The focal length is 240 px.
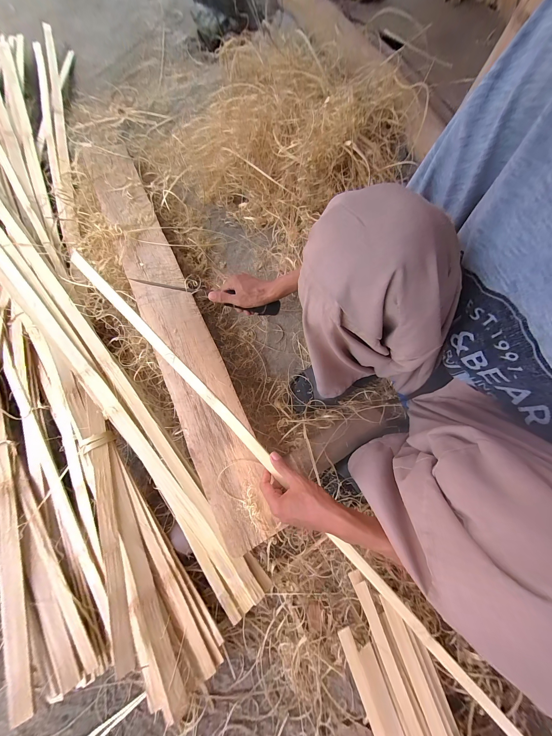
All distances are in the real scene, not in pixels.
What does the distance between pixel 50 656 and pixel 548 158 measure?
0.90 meters

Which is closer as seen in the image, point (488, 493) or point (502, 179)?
point (488, 493)

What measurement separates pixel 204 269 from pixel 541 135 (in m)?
0.64

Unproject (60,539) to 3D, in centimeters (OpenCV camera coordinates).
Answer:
(-42.8, 34.1, 47.5)

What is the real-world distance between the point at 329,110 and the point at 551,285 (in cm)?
60.2

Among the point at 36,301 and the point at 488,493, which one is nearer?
the point at 488,493

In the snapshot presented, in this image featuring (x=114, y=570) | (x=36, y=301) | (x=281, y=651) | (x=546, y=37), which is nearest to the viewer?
(x=546, y=37)

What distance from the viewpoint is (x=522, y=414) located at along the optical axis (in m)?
0.24

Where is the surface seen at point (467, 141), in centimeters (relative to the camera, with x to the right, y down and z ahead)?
(16.2, -19.2, 20.3)

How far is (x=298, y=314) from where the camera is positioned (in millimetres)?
652

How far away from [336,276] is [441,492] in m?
0.18

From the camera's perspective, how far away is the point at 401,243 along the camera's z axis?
0.15 metres

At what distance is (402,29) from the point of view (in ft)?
1.97

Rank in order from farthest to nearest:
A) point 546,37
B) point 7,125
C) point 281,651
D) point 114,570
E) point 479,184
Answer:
point 7,125, point 281,651, point 114,570, point 479,184, point 546,37

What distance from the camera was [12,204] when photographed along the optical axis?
616mm

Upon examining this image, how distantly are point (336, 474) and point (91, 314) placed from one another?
2.171 feet

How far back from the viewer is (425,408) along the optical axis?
14.22 inches

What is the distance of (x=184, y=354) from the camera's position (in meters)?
0.52

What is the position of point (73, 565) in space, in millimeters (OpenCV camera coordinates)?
(-400, 390, 471)

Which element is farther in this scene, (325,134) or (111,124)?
(111,124)

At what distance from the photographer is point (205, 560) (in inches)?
17.64

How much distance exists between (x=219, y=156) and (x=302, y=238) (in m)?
0.31

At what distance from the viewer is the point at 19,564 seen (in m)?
0.44
